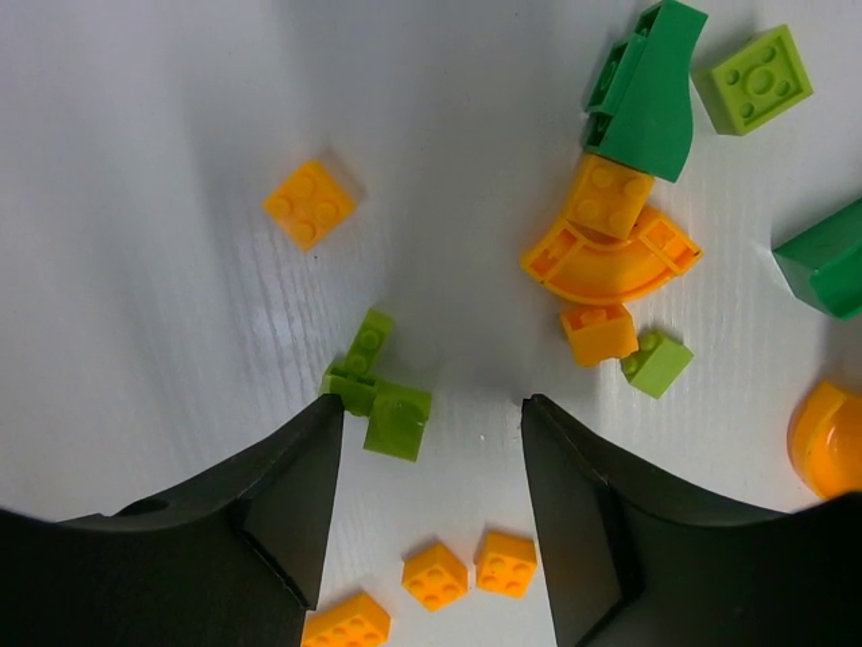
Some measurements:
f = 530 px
Q: Find x, y, z, in centimetres, such that the orange square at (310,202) is at the fingertip point plus (x, y, z) along the camera axes x forward, y right, z up.
A: (-1.9, -2.9, 5.3)
